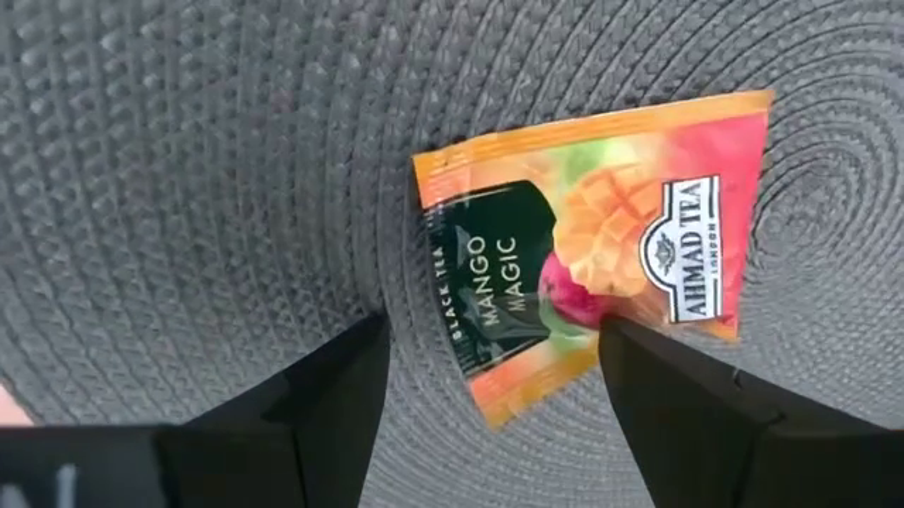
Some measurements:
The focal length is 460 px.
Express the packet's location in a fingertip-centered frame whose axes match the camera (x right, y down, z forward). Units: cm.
[1.8, -2.9, -1.2]
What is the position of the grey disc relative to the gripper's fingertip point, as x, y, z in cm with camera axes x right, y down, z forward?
[-5.1, -4.3, -3.1]
